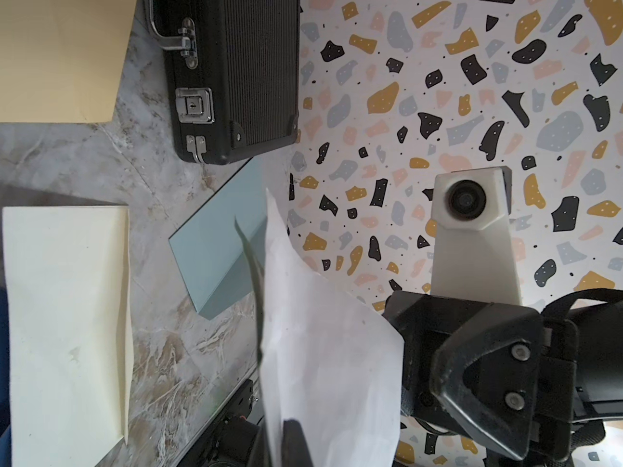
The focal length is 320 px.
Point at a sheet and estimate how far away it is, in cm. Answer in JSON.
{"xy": [65, 246], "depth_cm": 23.4}
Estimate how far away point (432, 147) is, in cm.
57.9
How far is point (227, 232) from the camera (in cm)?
44.9
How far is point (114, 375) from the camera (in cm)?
29.9
